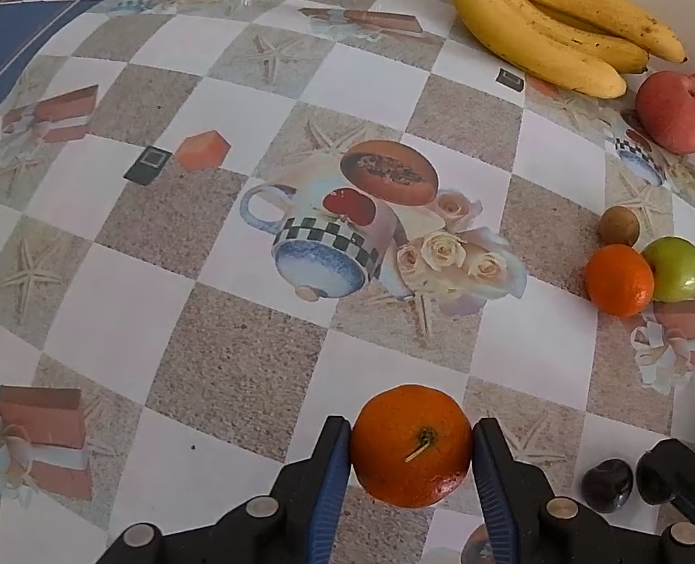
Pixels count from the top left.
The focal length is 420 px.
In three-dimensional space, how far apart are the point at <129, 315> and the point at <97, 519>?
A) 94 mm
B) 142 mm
A)
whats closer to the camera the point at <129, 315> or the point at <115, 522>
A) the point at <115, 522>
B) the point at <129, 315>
A)
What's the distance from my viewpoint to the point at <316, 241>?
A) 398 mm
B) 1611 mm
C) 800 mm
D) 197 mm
D)
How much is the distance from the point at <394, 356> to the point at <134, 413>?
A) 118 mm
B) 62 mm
A)
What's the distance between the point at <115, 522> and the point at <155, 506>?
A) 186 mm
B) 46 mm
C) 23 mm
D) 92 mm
C)
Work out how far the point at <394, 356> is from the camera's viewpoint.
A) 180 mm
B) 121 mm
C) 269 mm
A)
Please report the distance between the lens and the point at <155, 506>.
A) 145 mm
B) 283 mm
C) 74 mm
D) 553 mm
A)
